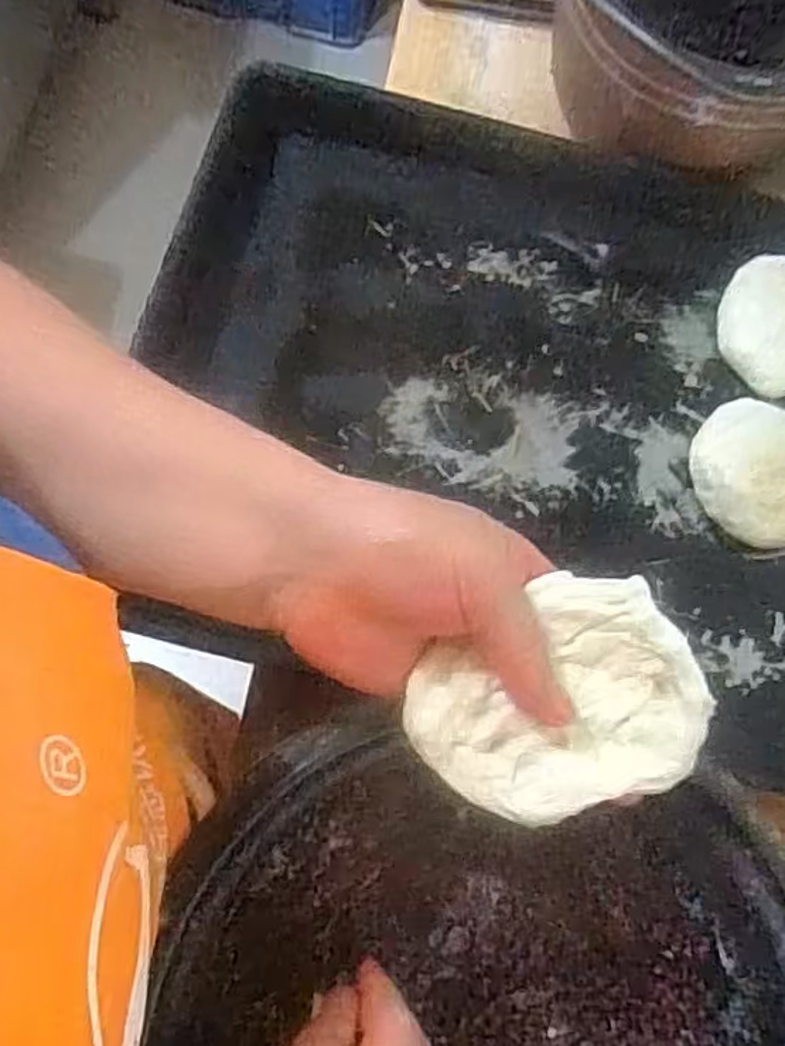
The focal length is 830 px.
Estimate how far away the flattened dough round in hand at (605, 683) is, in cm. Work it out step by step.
Edges: (450, 789), (681, 631)
Physical span ≈ 10.1 cm
Span in pixels = √((681 − 450)² + (789 − 631)²) = 280 px
Depth = focal length × physical span / span in pixels = 830 × 10.1 / 280 = 29.9 cm
